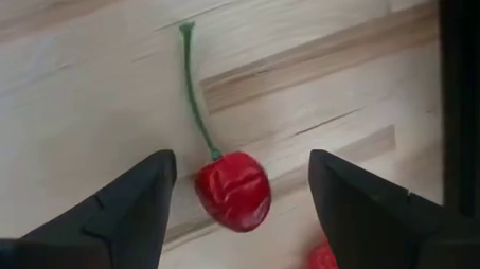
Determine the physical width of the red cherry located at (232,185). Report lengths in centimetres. 2.1 centimetres
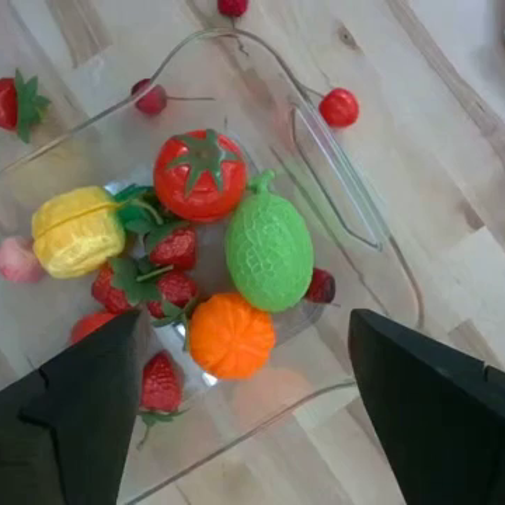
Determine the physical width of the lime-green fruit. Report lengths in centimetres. 5.3 centimetres
